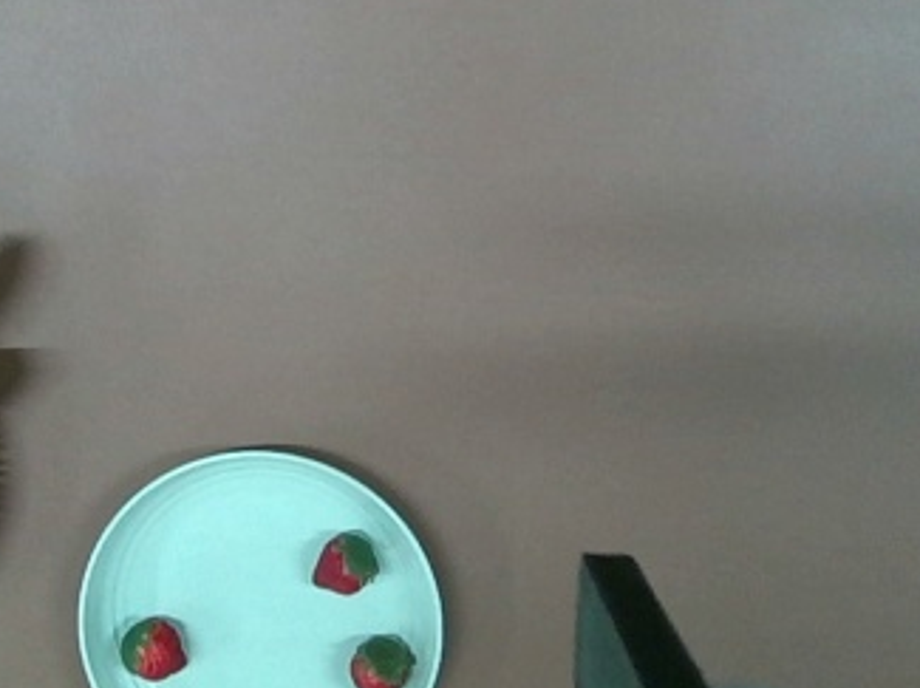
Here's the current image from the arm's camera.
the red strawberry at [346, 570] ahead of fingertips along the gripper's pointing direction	40.9 cm
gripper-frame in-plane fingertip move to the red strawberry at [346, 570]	right: 2.1 cm, then down: 17.2 cm
